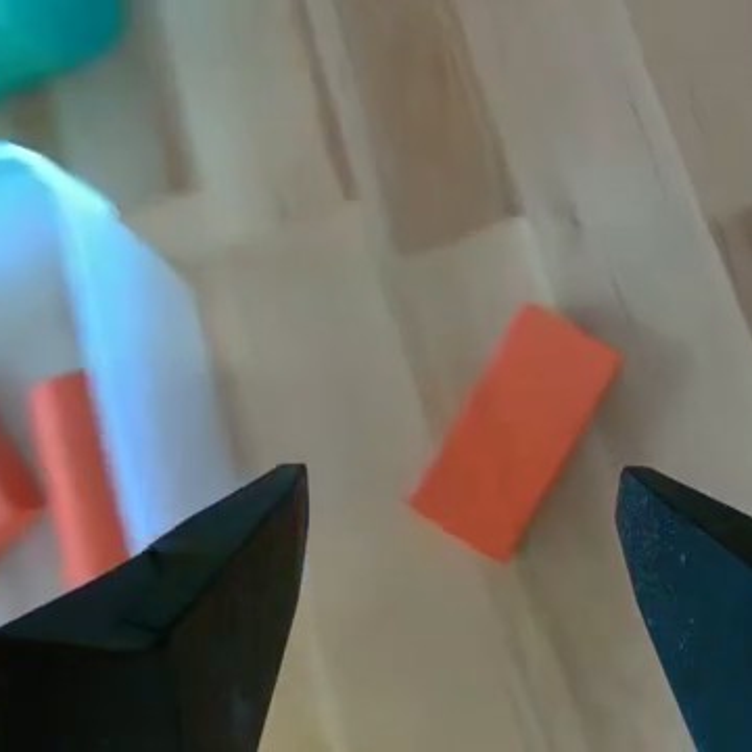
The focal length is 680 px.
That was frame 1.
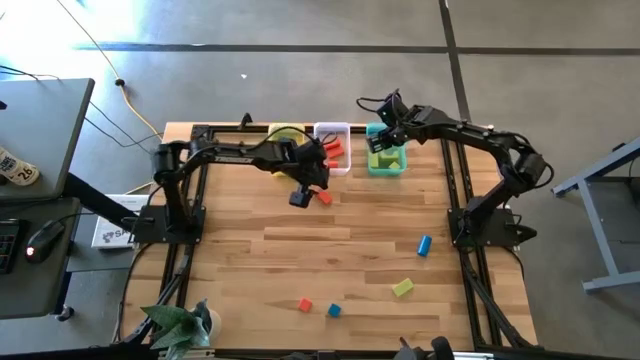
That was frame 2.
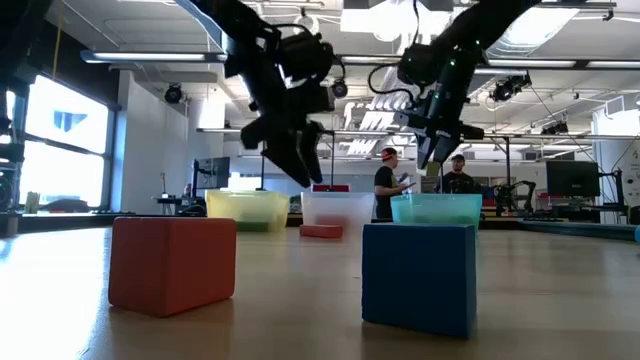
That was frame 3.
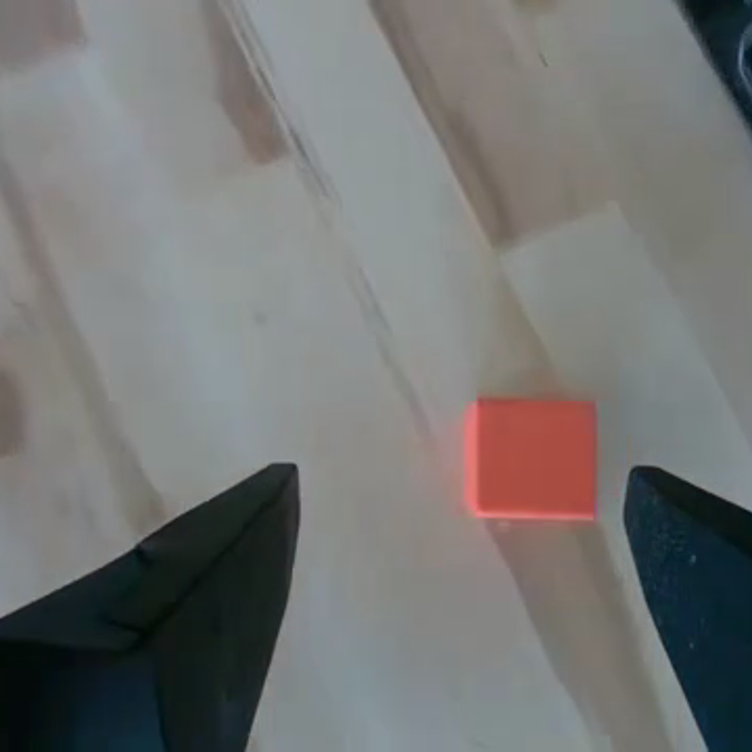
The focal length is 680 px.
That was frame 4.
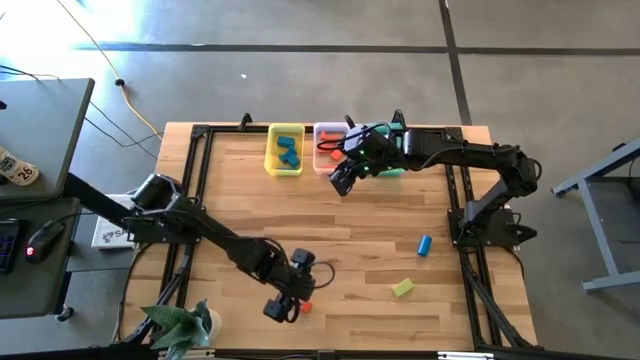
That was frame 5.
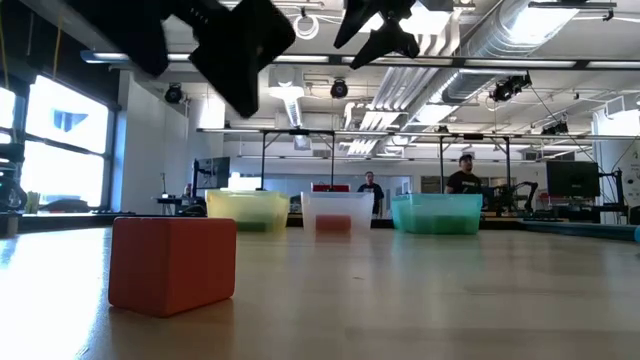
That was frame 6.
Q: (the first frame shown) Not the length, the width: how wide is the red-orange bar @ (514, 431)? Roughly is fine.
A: Approximately 1 in
